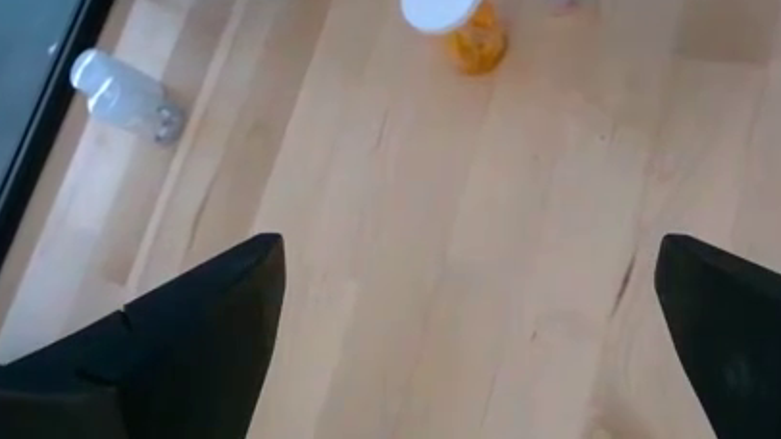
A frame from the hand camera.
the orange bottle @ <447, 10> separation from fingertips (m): 0.240
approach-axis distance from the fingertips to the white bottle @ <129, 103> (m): 0.336
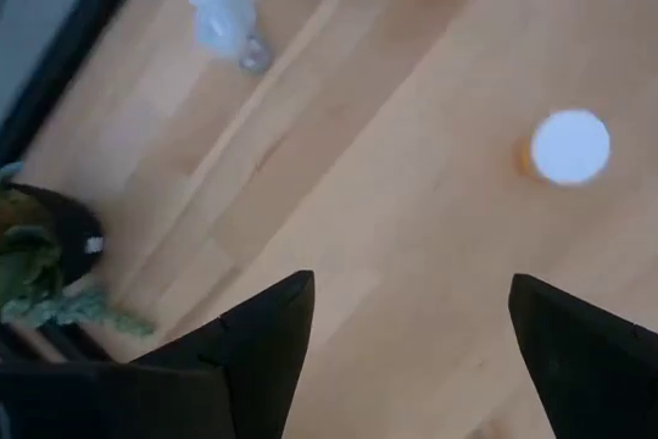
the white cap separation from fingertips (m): 0.177
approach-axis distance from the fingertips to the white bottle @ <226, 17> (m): 0.212
